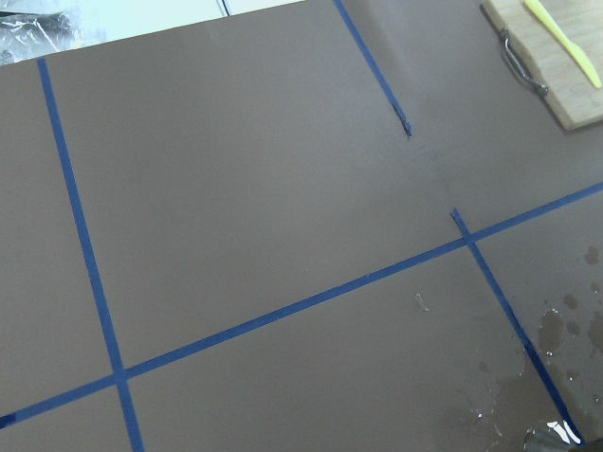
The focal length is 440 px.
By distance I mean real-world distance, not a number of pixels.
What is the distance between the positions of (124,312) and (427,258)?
0.33 metres

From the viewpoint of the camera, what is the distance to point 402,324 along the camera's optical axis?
472mm

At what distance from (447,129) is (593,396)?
34.8 cm

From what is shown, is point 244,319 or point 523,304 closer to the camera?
point 244,319

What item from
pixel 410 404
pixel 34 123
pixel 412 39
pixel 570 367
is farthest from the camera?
pixel 412 39

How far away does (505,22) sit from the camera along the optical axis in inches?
25.01

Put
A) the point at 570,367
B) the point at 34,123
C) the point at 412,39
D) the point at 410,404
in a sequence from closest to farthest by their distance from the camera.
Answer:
the point at 410,404 < the point at 570,367 < the point at 34,123 < the point at 412,39

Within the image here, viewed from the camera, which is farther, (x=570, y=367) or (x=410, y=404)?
(x=570, y=367)

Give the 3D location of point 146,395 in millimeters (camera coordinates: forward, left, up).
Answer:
(418, 147, -162)

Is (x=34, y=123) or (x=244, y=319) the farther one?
(x=34, y=123)

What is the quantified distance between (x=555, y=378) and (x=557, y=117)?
0.35 meters

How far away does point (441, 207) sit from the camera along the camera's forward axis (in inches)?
20.87

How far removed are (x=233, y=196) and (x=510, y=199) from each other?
33.9 cm

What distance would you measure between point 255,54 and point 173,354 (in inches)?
15.30

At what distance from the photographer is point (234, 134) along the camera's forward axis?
535 mm

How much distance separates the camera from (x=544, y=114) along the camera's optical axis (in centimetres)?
60.1

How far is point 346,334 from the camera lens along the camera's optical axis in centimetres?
46.1

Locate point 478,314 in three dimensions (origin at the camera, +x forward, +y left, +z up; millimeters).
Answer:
(485, -195, -97)

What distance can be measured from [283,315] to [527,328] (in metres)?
0.27

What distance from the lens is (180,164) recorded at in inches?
20.15

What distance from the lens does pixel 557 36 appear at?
0.63m

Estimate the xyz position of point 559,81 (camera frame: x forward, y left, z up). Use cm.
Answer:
(60.5, -35.6, 20.0)

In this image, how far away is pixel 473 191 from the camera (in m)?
0.54
